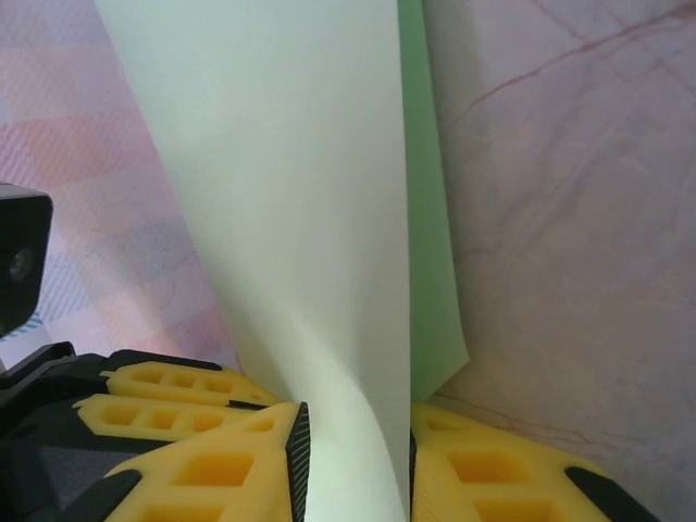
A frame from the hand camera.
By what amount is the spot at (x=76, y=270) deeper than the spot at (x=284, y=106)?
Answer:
I'd say 20.2 centimetres.
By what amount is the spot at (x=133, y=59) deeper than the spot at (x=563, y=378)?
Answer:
I'd say 5.8 centimetres.
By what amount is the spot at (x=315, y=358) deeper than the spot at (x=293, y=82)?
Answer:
I'd say 3.3 centimetres.
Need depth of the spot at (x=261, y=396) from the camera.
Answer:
Roughly 14.5 centimetres from the viewpoint.
